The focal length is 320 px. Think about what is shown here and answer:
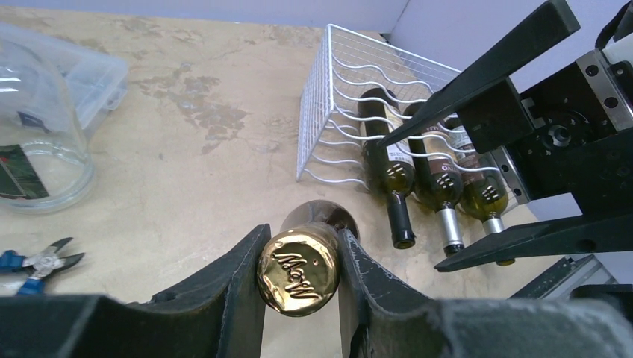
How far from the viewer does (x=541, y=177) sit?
22.8 centimetres

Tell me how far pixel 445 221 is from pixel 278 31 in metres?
0.540

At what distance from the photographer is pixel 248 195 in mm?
443

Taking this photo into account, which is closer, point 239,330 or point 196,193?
point 239,330

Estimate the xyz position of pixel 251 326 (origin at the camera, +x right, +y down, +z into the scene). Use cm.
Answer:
(-2.2, 4.6, 10.1)

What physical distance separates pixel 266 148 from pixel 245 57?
0.753 ft

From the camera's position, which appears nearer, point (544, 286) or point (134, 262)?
point (134, 262)

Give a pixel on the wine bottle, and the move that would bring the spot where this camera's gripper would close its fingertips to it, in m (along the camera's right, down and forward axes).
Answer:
[300,274], offset (0.001, 0.007, -0.040)

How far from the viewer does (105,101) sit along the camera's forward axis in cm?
41.0

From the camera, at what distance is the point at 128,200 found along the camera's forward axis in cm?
38.0

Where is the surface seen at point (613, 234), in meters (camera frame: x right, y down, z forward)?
(0.157, 0.029, 0.171)

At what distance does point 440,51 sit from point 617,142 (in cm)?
72.4

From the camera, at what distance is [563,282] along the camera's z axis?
558 millimetres

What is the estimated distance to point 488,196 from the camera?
0.518 meters

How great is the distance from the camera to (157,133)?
449mm

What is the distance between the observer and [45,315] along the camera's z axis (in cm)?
3.2

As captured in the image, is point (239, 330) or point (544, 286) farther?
point (544, 286)
